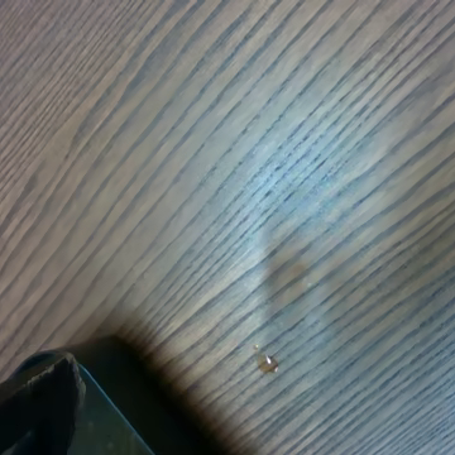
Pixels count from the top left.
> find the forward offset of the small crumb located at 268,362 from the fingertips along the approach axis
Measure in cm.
roughly 8.9 cm
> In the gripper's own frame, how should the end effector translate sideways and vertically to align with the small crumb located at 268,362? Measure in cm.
left by 0.3 cm, then down by 7.9 cm
